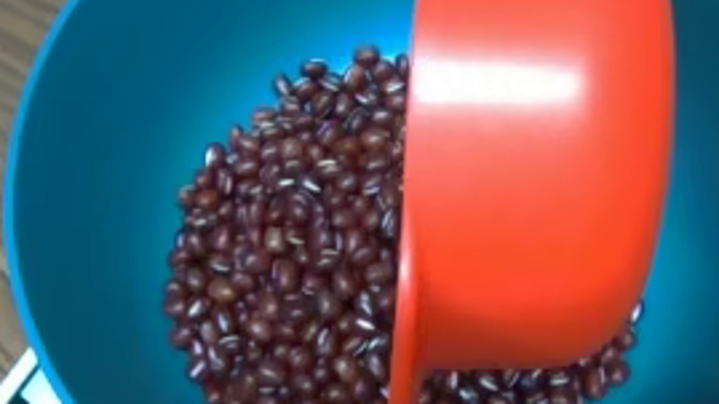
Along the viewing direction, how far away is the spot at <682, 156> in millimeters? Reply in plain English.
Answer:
Close to 216 mm.
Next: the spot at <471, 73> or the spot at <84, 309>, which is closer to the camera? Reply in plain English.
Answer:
Going with the spot at <471, 73>.
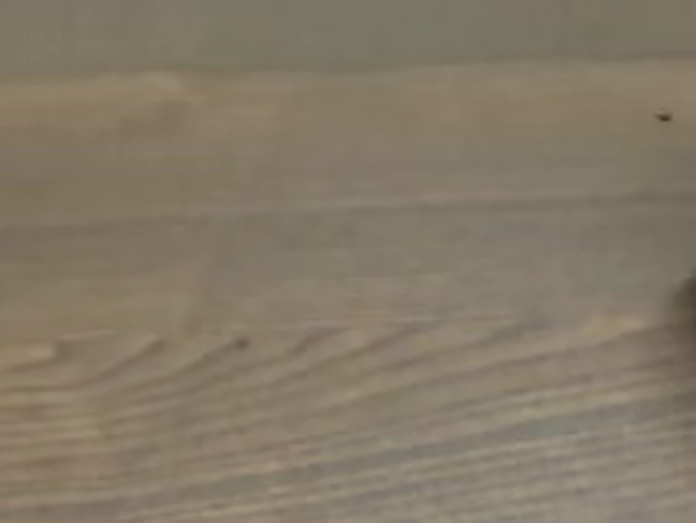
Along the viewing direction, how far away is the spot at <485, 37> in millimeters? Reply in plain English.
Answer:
Close to 610 mm.
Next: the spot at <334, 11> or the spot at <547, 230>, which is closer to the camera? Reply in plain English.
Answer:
Going with the spot at <547, 230>.
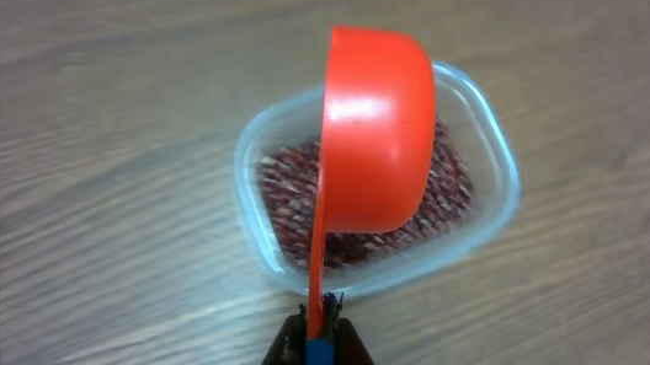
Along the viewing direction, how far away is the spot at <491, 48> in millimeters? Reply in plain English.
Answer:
Close to 341 mm.
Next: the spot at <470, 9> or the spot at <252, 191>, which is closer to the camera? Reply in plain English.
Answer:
Going with the spot at <252, 191>.
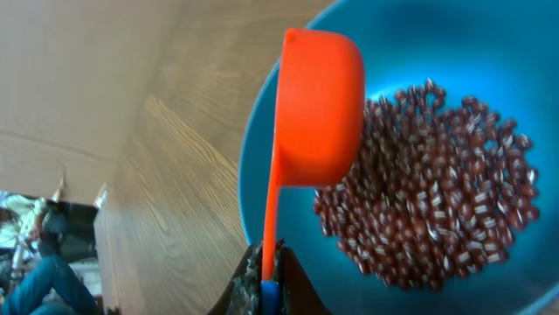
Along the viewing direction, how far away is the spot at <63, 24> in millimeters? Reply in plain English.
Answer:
Close to 648 mm.
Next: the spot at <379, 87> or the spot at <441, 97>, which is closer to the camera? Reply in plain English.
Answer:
Going with the spot at <441, 97>.
